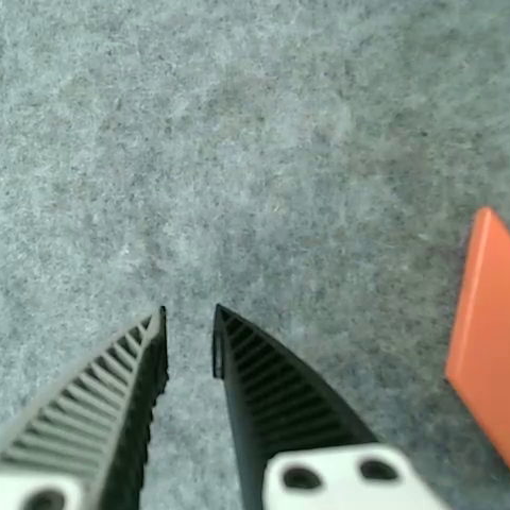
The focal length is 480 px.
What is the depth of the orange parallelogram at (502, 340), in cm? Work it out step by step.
Real size ≈ 6.4 cm
Edges: (502, 221), (502, 457)
Size in pixels = 457 - 221 = 236 px
Depth = focal length · real size / size in pixels = 480 · 6.4 / 236 = 13.0 cm
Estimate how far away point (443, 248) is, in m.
0.14
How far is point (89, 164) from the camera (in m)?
0.17
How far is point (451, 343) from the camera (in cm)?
13.6
